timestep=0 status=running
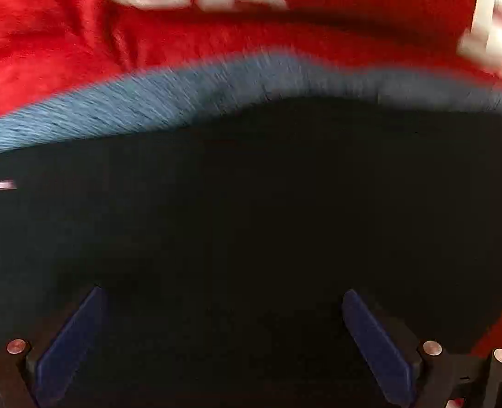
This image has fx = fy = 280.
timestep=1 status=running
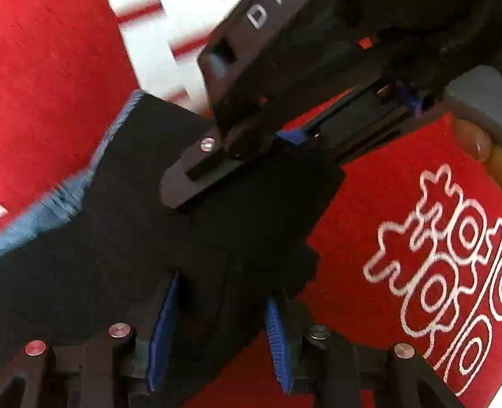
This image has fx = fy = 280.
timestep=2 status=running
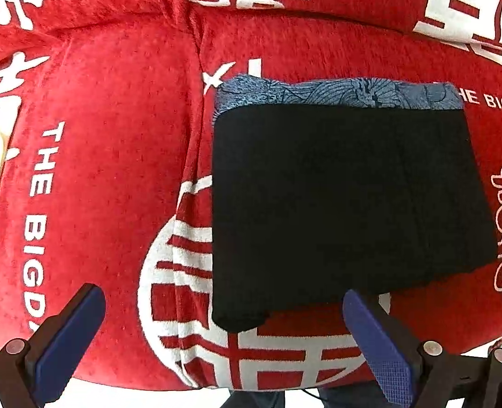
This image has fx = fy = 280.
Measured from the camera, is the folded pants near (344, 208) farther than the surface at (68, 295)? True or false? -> False
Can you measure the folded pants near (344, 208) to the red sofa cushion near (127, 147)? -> About 0.240 m.
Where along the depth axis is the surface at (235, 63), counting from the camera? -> Maybe 0.347 m.
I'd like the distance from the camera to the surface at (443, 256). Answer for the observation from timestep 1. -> Estimated at 0.219 m.
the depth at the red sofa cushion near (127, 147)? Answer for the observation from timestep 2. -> I'd say 0.303 m.
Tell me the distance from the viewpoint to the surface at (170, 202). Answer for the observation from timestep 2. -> Somewhere near 0.298 m.
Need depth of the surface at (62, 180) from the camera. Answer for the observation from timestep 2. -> About 0.281 m.
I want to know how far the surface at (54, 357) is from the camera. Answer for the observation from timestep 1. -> That's 0.060 m.
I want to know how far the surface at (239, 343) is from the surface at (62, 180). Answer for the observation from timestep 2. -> Roughly 0.269 m.
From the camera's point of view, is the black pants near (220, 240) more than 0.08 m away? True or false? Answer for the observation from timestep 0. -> True
